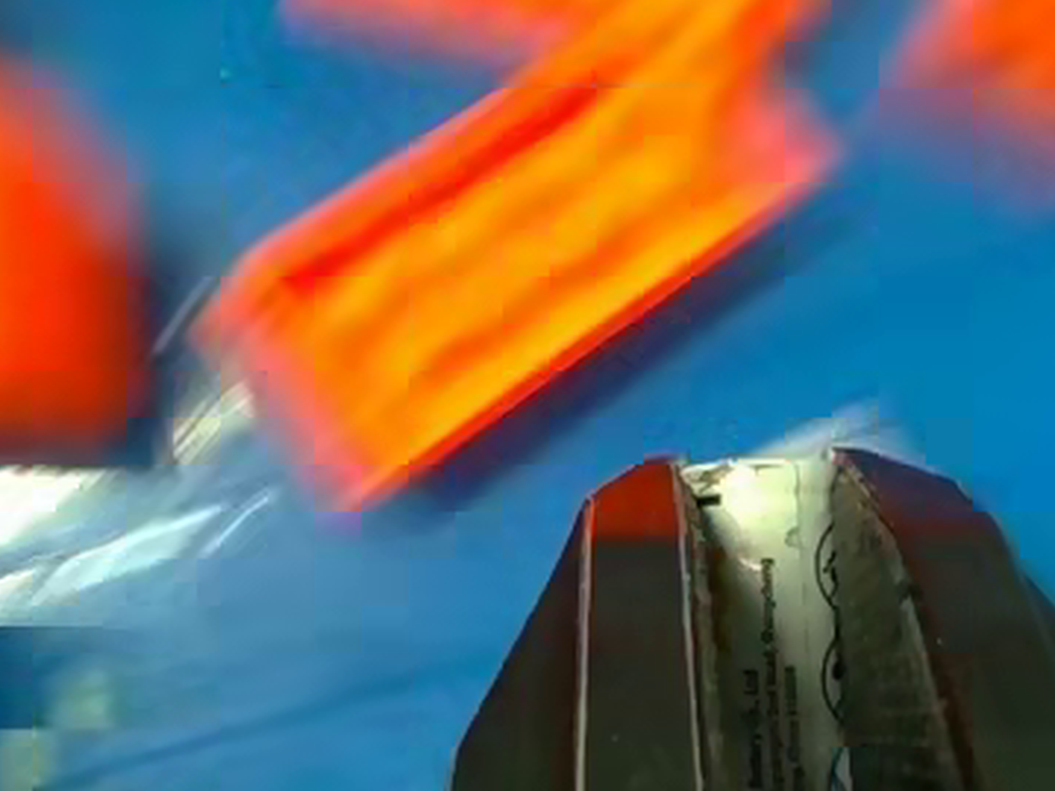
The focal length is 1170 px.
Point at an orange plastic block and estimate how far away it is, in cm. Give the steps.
Location: (436, 292)
Opposite edges: (278, 404), (726, 85)
Size in the image = √((726 - 278)² + (404 - 85)²) = 550 px
Physical size ≈ 6.4 cm
Depth = focal length × physical size / size in the image = 1170 × 6.4 / 550 = 13.6 cm
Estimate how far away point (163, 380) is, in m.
0.13
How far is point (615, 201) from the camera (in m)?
0.13
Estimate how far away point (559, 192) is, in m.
0.13
